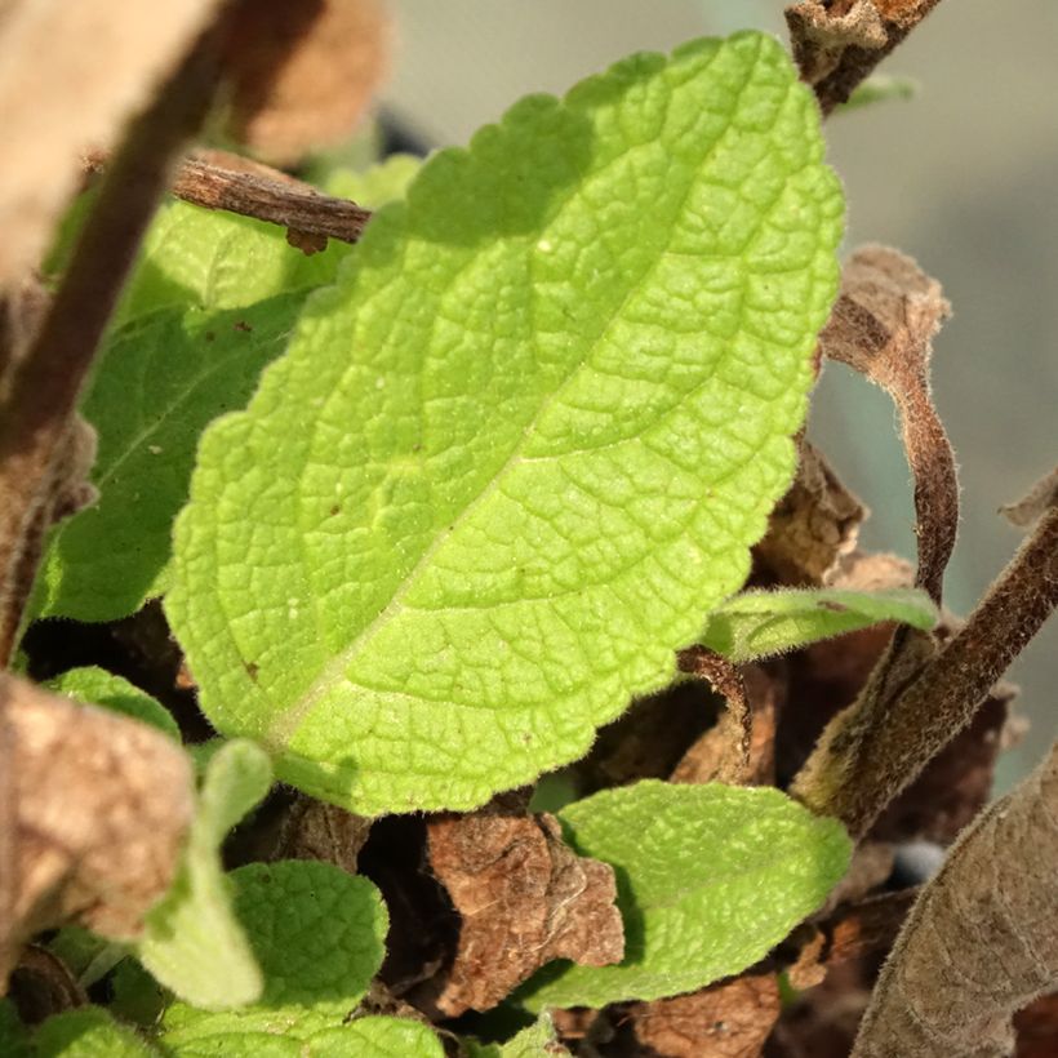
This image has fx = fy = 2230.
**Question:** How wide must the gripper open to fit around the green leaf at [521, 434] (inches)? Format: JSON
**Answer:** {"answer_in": 1.0}

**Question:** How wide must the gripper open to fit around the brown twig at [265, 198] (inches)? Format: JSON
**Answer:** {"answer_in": 0.1}

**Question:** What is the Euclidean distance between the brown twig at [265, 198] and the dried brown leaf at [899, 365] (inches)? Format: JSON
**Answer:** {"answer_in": 1.5}

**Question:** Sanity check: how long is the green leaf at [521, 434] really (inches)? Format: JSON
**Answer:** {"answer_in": 1.7}

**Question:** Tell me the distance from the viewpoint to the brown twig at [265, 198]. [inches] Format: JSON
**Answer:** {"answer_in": 5.0}

